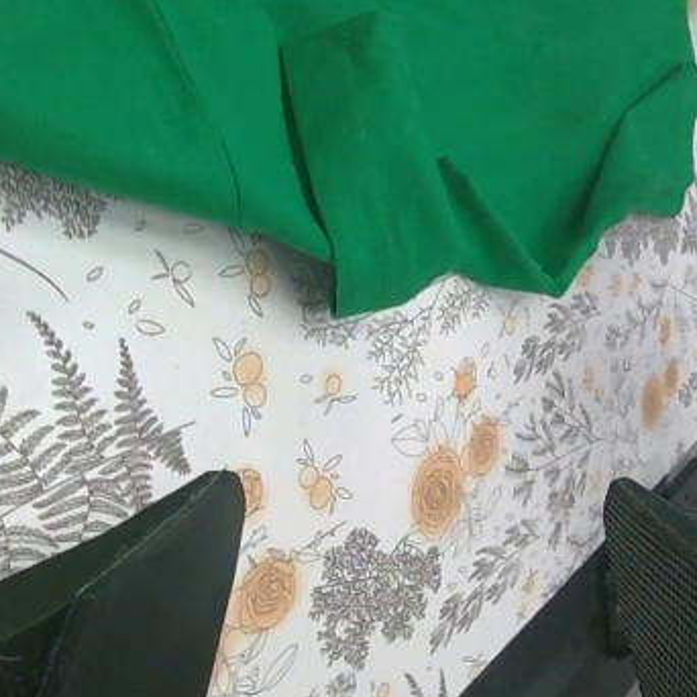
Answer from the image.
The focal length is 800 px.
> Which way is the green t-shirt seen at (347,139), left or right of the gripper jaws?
left
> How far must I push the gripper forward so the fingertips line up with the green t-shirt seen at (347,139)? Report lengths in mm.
148
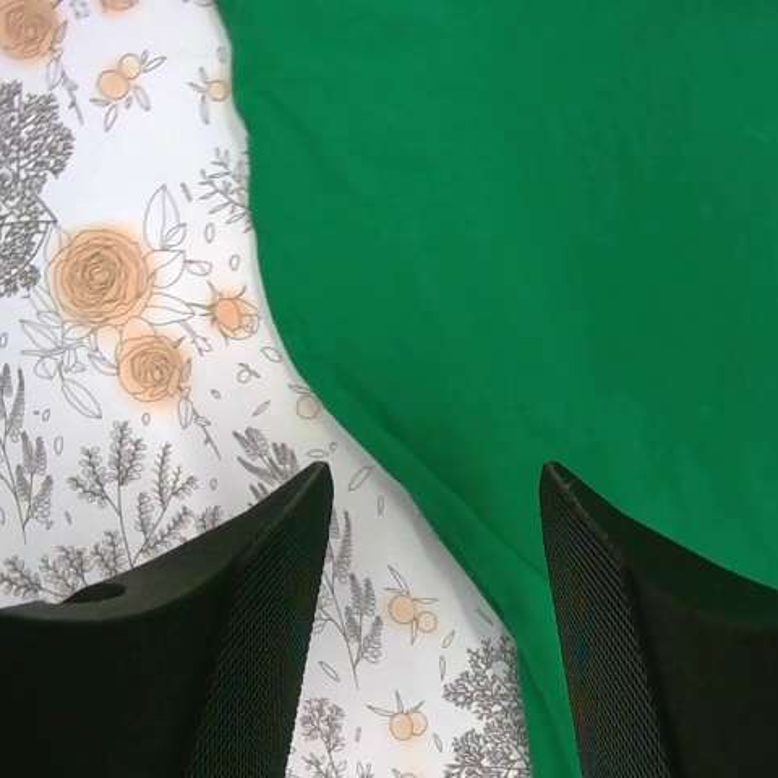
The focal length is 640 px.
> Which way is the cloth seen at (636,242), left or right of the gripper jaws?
right
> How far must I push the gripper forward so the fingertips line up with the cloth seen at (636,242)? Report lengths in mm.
128
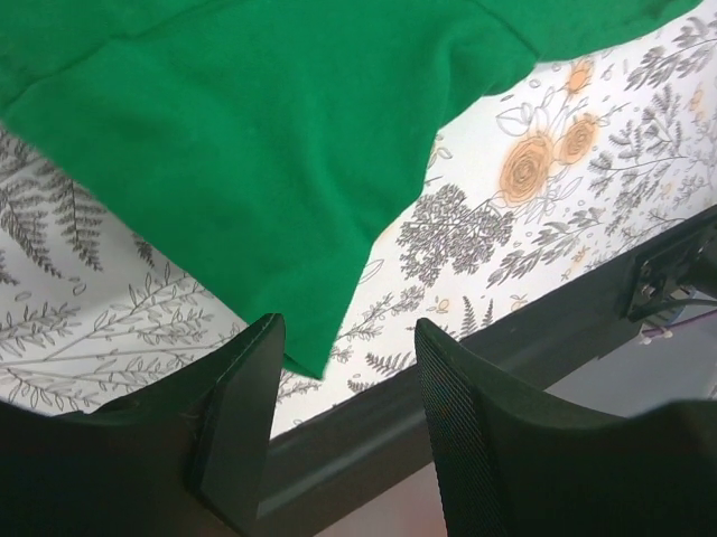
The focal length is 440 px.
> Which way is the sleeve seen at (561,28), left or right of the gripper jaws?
right
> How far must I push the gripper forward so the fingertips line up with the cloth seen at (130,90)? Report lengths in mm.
46
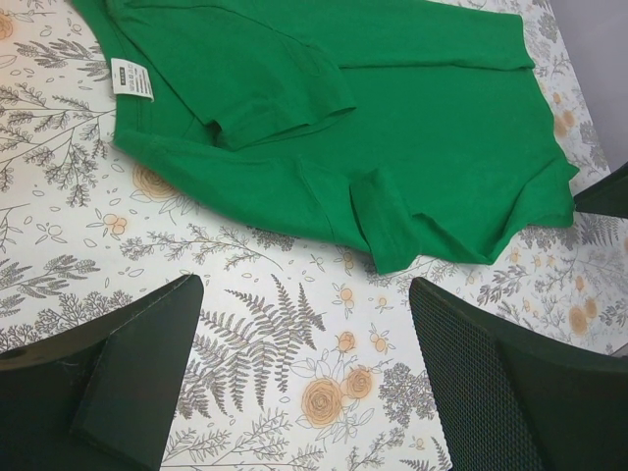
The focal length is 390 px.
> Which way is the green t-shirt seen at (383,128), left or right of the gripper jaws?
right
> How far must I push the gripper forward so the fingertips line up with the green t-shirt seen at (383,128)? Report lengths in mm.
291
